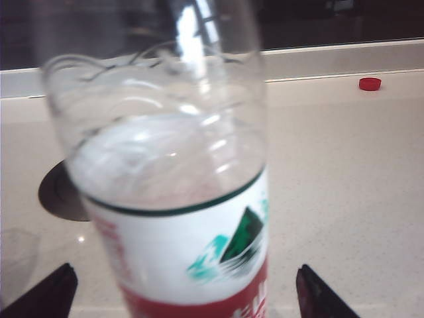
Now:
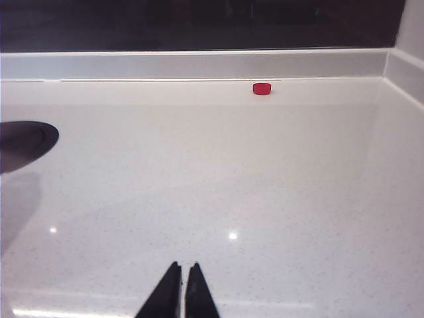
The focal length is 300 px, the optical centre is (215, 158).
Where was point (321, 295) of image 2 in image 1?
out of view
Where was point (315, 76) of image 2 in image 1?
[413, 68]
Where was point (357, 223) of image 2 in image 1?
out of view
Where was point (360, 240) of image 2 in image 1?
out of view
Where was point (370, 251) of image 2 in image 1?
out of view
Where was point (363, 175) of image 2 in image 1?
out of view
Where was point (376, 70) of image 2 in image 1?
out of view
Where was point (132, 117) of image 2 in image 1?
[254, 125]
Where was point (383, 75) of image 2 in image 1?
out of view
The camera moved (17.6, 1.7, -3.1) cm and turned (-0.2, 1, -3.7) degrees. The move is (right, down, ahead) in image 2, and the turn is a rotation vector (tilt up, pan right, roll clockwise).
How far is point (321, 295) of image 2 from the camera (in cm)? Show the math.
In image 1: out of view, so can't triangulate
Estimated depth: about 19.6 cm
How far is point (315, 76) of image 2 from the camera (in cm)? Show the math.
In image 1: (413, 68)
Lens distortion: small
Without the rotation = (413, 68) rotated by (0.2, -1, 3.7) degrees = (411, 81)
Shift in x = 411 - 315 = 96 px
Pixels from centre = 411 - 215 = 196 px
Depth = (focal length * move right - pixels from centre * move ahead) / shift = (300 * 17.6 - 196 * (-3.1)) / 96 = (5280 - (-607.6)) / 96 = 5887.6 / 96 = 61.3 cm
